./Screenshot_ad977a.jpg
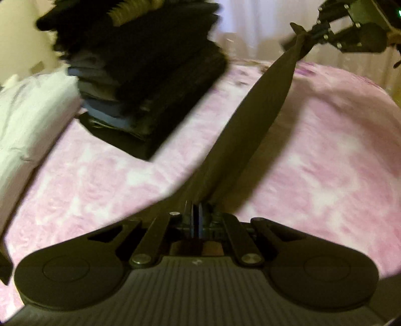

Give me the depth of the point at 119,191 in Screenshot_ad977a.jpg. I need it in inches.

The point at 119,191 in Screenshot_ad977a.jpg appears at a camera distance of 9.6 inches.

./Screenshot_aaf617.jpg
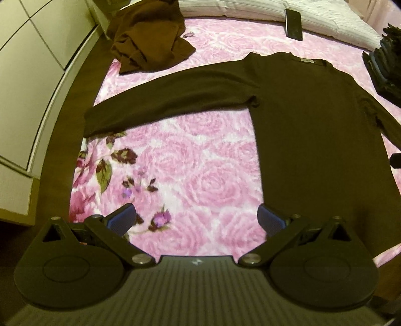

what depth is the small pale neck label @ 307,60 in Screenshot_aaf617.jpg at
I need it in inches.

The small pale neck label @ 307,60 in Screenshot_aaf617.jpg lies at roughly 19.6 inches from the camera.

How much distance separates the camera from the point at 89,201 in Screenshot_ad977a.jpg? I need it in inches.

As far as I can tell, the point at 89,201 in Screenshot_ad977a.jpg is 9.4 inches from the camera.

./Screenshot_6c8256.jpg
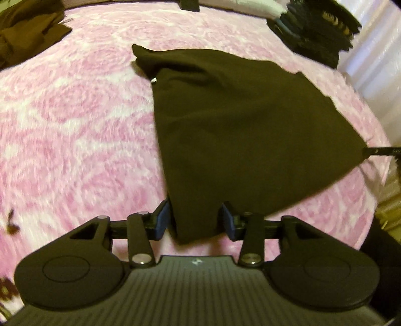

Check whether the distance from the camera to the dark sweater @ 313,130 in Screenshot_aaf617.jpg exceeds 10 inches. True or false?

true

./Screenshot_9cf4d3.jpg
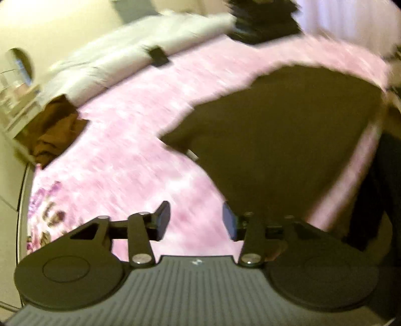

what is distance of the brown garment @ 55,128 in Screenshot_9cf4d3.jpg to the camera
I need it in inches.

The camera sees the brown garment @ 55,128 in Screenshot_9cf4d3.jpg at a depth of 22.4 inches.

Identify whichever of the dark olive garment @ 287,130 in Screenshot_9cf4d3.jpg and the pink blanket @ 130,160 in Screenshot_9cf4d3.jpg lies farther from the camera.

Depth comparison of the dark olive garment @ 287,130 in Screenshot_9cf4d3.jpg and the pink blanket @ 130,160 in Screenshot_9cf4d3.jpg: the farther is the pink blanket.

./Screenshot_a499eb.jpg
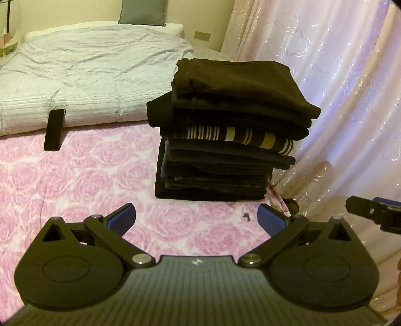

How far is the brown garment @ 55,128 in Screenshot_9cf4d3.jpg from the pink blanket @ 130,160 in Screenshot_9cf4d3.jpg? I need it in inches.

From the brown garment @ 55,128 in Screenshot_9cf4d3.jpg to the pink blanket @ 130,160 in Screenshot_9cf4d3.jpg it is 19.6 inches.

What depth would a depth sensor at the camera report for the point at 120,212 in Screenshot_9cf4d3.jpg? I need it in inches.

Looking through the camera, the point at 120,212 in Screenshot_9cf4d3.jpg is about 10.5 inches away.

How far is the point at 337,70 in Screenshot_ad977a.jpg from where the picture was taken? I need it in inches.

The point at 337,70 in Screenshot_ad977a.jpg sits 12.6 inches from the camera.

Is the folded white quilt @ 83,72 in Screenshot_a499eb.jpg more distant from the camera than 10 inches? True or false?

true

